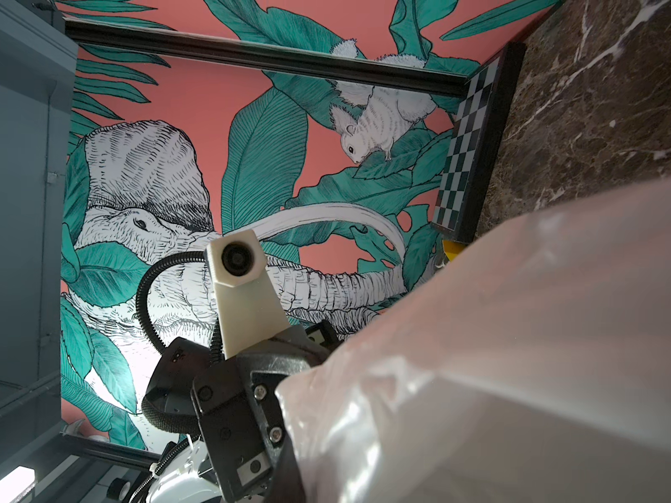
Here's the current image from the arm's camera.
What's farther from the viewpoint: the point at (468, 16) or the point at (332, 248)? The point at (332, 248).
What's farther from the viewpoint: the point at (407, 99) or the point at (474, 158)? The point at (407, 99).
What's the spatial distance between the point at (468, 16) and the point at (300, 42), in centimetres? Approx. 32.6 cm.
What's the range from the camera to the point at (300, 42), in centimetres? Approx. 61.3 cm.
what is distance between the point at (334, 308) and the point at (474, 158)
Report lengths in centimetres. Approx. 42.2 cm.
does the point at (123, 311) exceed 200 cm in distance from the camera
True or false? False.
